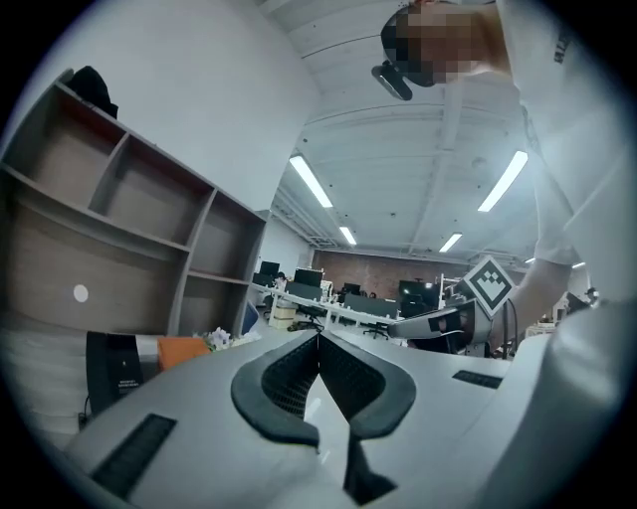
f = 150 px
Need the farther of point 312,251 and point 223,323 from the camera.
point 312,251
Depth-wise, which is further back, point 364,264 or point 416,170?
point 364,264
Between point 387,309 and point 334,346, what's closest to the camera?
point 334,346
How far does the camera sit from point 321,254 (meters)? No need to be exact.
5.5m
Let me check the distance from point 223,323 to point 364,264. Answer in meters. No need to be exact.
4.8m
